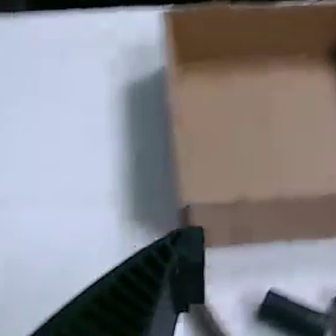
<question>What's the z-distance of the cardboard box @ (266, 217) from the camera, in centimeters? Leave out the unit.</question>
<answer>28.0</answer>
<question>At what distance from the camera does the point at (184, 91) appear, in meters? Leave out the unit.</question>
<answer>0.372</answer>
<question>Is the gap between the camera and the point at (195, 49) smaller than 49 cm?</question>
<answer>Yes.</answer>
